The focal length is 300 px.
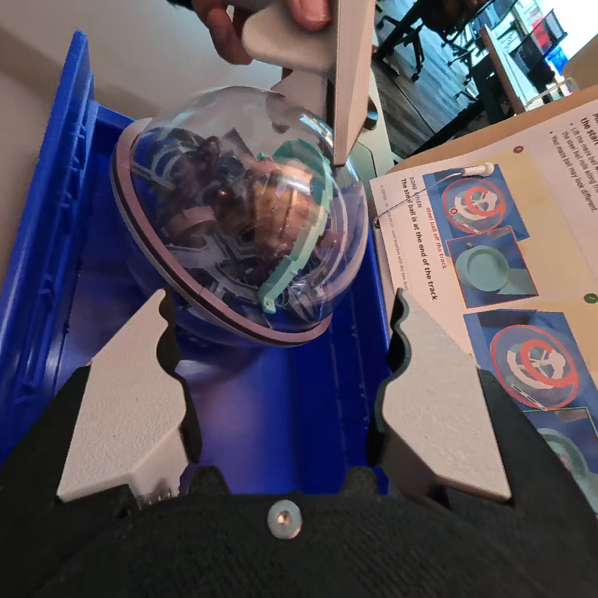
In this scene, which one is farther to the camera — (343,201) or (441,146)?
(441,146)

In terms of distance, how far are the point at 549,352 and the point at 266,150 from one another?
8.32 inches

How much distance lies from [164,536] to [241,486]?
0.204 m

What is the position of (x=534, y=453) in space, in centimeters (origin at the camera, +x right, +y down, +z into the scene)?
(5.0, 3.3, 6.5)

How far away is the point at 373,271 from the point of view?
0.242 meters

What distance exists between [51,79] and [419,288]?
1.118ft

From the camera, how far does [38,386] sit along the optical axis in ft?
0.432

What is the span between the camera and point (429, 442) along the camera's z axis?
0.066m

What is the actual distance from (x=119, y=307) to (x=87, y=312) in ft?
0.065

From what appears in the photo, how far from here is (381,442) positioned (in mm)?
71

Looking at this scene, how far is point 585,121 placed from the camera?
0.780 feet

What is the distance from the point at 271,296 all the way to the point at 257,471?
0.545 feet

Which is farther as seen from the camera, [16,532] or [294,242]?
[294,242]

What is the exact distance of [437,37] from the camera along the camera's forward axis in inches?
176.71

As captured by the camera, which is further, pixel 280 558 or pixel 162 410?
pixel 162 410

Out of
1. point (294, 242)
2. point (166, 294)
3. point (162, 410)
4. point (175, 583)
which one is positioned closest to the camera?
point (175, 583)

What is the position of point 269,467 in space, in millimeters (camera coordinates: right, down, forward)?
(-24, 137, 236)

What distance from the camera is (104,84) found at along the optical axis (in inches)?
10.63

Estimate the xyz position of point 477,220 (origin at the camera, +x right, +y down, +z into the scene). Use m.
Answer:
(0.140, -0.061, 0.246)

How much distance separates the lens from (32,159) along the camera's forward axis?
0.698 feet

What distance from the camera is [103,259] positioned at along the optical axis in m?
0.216

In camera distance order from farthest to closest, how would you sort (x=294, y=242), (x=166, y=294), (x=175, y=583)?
(x=294, y=242) > (x=166, y=294) > (x=175, y=583)

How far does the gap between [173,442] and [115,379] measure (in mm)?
27
